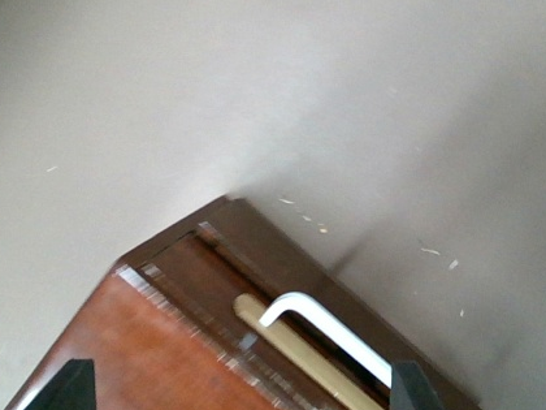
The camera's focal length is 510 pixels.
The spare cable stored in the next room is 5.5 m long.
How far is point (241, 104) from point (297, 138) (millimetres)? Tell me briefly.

As the crow flies, point (241, 104) to point (297, 138) is 62 millimeters.

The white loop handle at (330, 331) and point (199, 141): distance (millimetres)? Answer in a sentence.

Point (199, 141) lies at a distance from the white loop handle at (330, 331) of about 239 millimeters.

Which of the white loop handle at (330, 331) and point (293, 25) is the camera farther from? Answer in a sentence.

Comparing the white loop handle at (330, 331) with point (293, 25), the object at greater depth is point (293, 25).

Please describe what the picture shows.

The picture shows the corner of a worn reddish-brown object with a tan strip and a bent white bar on it, set against a plain grey surface marked with small pale flecks.

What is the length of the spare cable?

5.5 m

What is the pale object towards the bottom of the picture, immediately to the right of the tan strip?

It is a smooth white bar with a bent, hook-like end.

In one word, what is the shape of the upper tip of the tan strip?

Rounded

